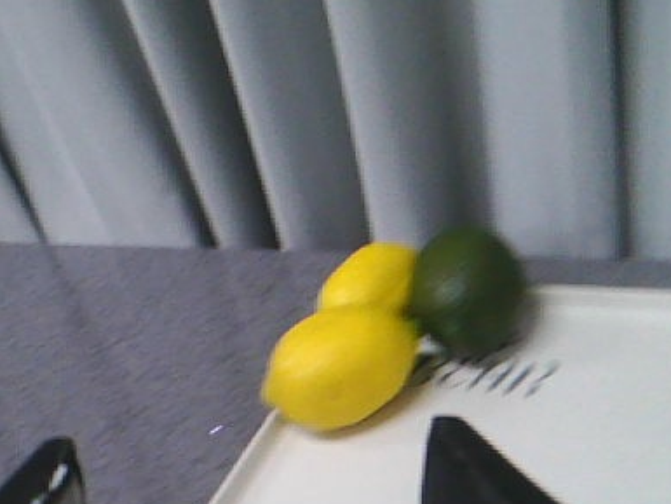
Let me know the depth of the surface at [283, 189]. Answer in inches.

Depth: 26.3 in.

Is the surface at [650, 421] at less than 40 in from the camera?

yes

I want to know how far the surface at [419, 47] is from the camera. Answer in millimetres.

About 577 mm.

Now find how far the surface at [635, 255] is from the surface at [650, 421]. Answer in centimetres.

Estimated: 16.9 cm.

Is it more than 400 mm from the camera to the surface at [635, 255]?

yes

